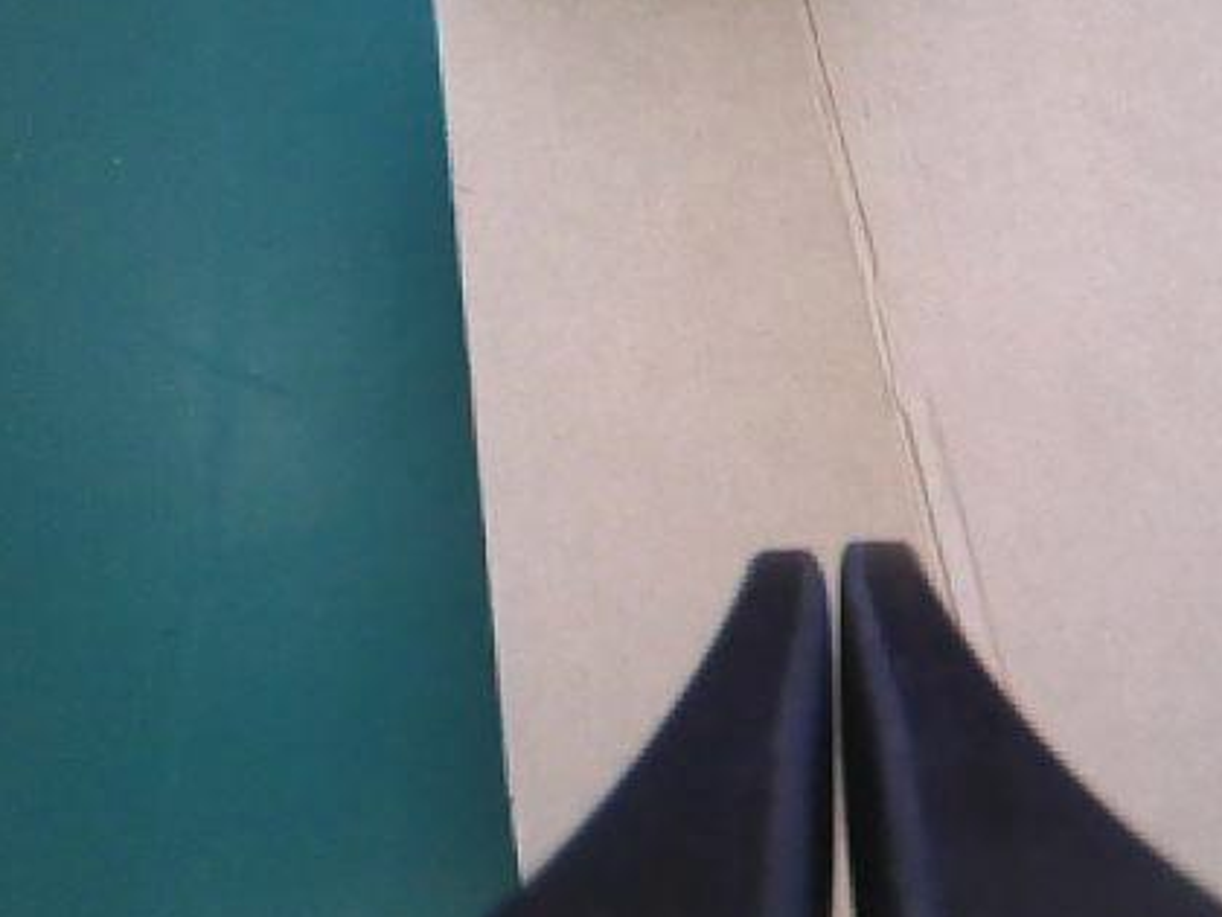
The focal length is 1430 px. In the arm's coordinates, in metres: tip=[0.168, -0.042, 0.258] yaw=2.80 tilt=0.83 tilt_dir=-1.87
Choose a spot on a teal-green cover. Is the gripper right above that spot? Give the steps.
Teal-green cover: at (161, 379)
Spot straight below the gripper: (875, 859)
Error right in the picture ≈ -0.180 m
Error up in the picture ≈ 0.121 m
Picture right, in the arm's axes = (cos(yaw), sin(yaw)) = (cos(2.80), sin(2.80)) = (-0.942, 0.335)
Picture up, in the arm's axes = (-sin(yaw), cos(yaw)) = (-0.335, -0.942)
Move = error right × picture right + error up × picture up = -0.180 × (-0.942, 0.335) + 0.121 × (-0.335, -0.942) = (0.129, -0.174) m
Goal = tip + move = (0.168, -0.042) + (0.129, -0.174) = (0.297, -0.216) m
Distance to move = √(0.129² + (-0.174)²) = 0.217 m
Lined up (within 0.02 m)? 0.217 ≥ 0.02, so no
